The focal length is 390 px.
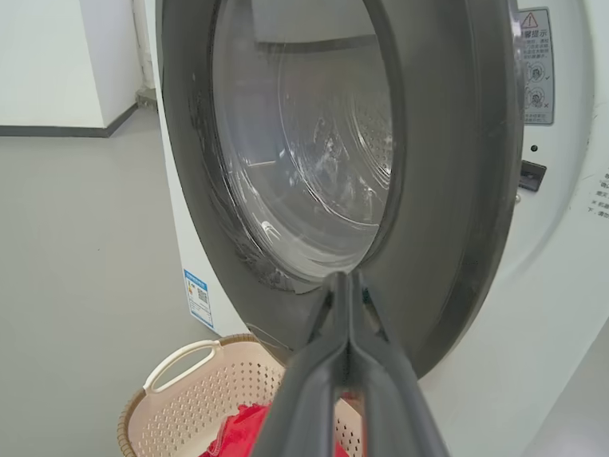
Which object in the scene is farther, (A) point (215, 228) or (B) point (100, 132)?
(B) point (100, 132)

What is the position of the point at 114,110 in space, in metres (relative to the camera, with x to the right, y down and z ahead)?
(-0.835, -0.518, 1.748)

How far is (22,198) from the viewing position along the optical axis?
1.196 meters

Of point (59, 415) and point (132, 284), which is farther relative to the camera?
point (132, 284)

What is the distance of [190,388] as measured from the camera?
0.538 meters

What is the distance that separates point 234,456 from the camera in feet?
1.450

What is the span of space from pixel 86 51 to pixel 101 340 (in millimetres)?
1194

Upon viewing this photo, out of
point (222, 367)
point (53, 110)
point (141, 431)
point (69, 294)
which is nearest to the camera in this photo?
point (141, 431)

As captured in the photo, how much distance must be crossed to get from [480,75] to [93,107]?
5.775 feet

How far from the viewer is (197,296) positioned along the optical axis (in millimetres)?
718

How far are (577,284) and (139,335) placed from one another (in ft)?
2.302

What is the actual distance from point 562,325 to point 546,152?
143 millimetres

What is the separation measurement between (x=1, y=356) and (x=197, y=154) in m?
0.525

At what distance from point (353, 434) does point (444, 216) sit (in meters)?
0.375

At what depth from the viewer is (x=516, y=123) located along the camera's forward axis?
161mm

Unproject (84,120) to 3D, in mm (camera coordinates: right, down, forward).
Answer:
(-884, -435, 1601)

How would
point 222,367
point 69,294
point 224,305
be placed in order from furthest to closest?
point 69,294, point 224,305, point 222,367

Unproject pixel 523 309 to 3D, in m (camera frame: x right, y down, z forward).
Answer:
(0.187, 0.070, 0.324)

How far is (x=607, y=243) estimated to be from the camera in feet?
0.864

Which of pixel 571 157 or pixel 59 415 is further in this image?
pixel 59 415

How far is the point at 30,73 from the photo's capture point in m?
1.443

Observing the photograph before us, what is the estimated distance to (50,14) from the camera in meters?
1.364

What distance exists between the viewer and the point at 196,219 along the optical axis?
1.785 ft
